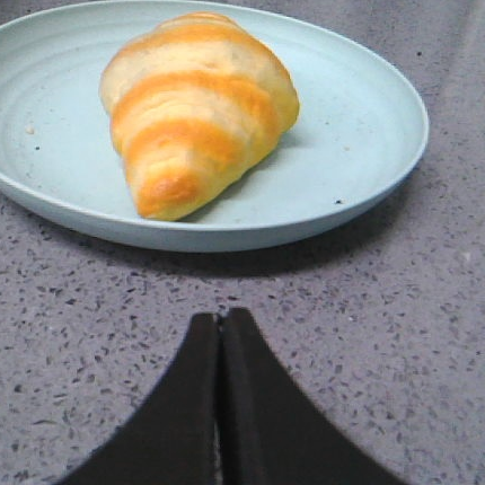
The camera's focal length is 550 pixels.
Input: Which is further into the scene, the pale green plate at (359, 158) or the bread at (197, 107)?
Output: The pale green plate.
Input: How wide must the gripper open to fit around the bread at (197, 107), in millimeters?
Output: 77 millimeters.
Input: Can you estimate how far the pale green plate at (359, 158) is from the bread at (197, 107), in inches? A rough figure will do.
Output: 3 inches.
